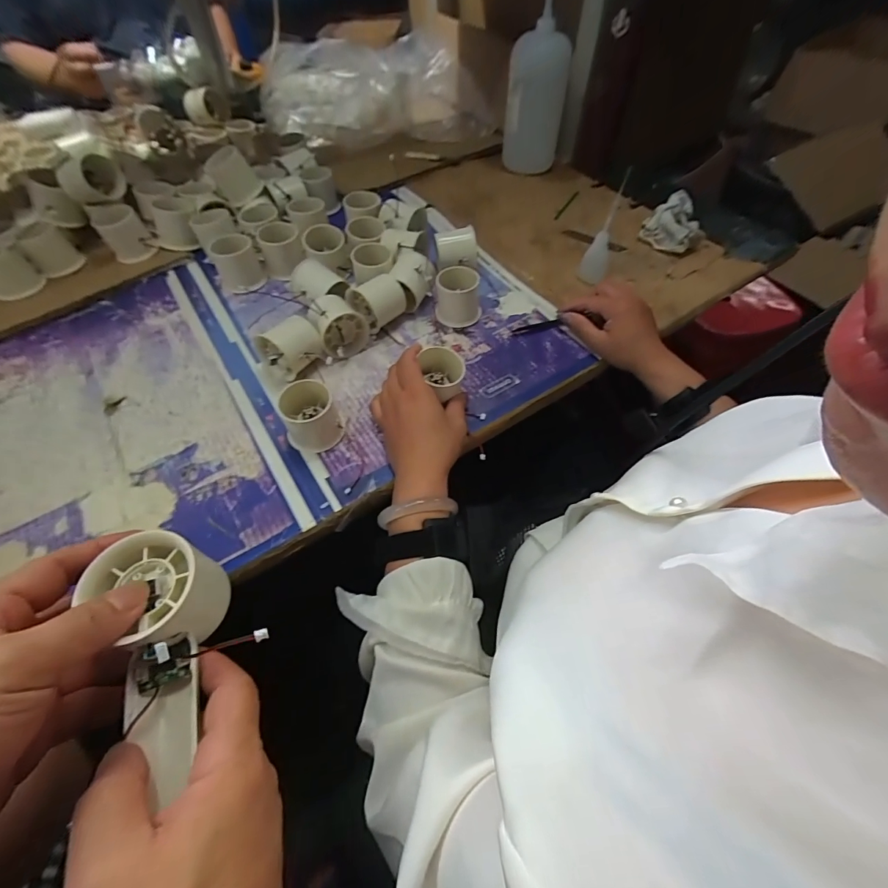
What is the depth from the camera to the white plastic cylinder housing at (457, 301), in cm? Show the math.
Edge pixels: (457, 265), (457, 329)
Physical size across the view ≈ 7.9 cm
Size in pixels = 329 − 265 = 64 px
Focal length ≈ 410 px
Distance = focal length × physical size ÷ size in pixels = 410 × 7.9 ÷ 64 = 50.6 cm
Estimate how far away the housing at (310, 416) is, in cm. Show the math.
Edge pixels: (297, 380), (323, 452)
Physical size across the view ≈ 7.5 cm
Size in pixels = √((323 − 297)² + (452 − 380)²) = 77 px
Distance = focal length × physical size ÷ size in pixels = 410 × 7.5 ÷ 77 = 39.9 cm
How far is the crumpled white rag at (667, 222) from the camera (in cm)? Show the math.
Edge pixels: (640, 240), (690, 196)
Physical size across the view ≈ 9.9 cm
Size in pixels = √((690 − 640)² + (240 − 196)²) = 67 px
Distance = focal length × physical size ÷ size in pixels = 410 × 9.9 ÷ 67 = 60.6 cm
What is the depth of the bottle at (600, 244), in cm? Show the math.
Edge pixels: (629, 166), (600, 282)
Physical size across the view ≈ 15.0 cm
Size in pixels = √((629 − 600)² + (282 − 166)²) = 120 px
Distance = focal length × physical size ÷ size in pixels = 410 × 15.0 ÷ 120 = 51.2 cm
